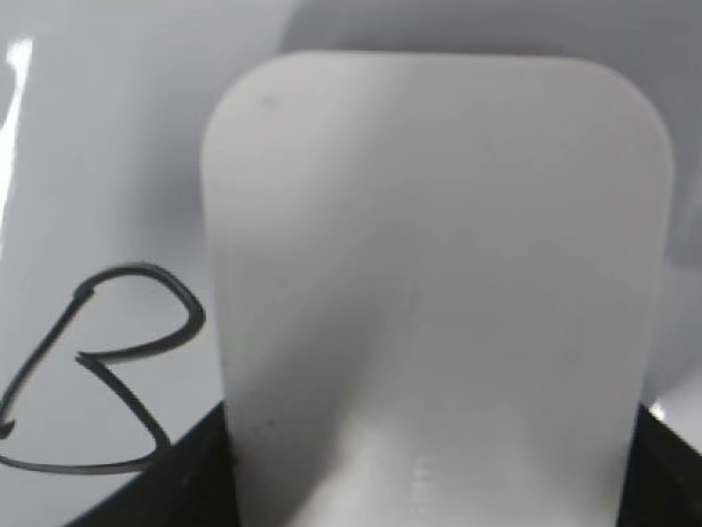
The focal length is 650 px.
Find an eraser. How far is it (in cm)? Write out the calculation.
Pixel: (435, 308)
Edges: (219, 347), (647, 347)
Span in pixels = 647 − 219 = 428 px
True span ≈ 6.3 cm
Depth = focal length × true span / span in pixels = 650 × 6.3 / 428 = 9.6 cm
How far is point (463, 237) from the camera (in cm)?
9.0
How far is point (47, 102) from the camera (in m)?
0.118
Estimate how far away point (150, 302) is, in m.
0.134
